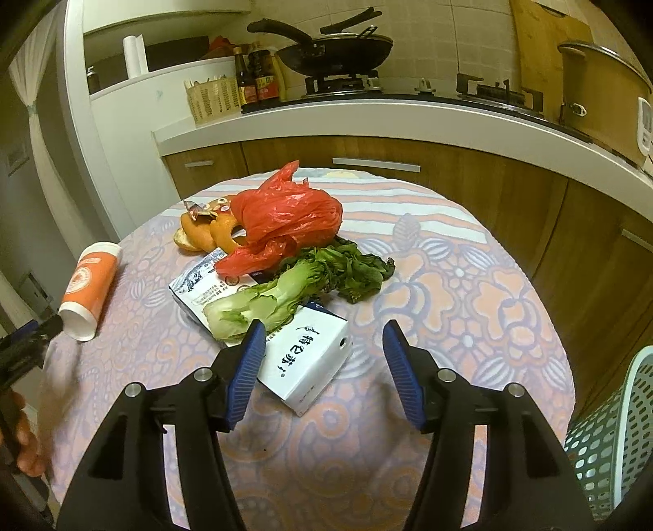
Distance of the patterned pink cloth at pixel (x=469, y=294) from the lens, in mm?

172 mm

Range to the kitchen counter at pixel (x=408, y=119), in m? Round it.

0.28 m

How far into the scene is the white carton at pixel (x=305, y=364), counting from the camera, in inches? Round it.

5 in

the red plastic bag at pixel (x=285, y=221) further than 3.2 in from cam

yes

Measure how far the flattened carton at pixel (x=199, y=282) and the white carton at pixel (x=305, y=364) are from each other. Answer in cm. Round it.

10 cm

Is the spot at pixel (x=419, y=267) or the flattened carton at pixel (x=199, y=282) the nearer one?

the flattened carton at pixel (x=199, y=282)

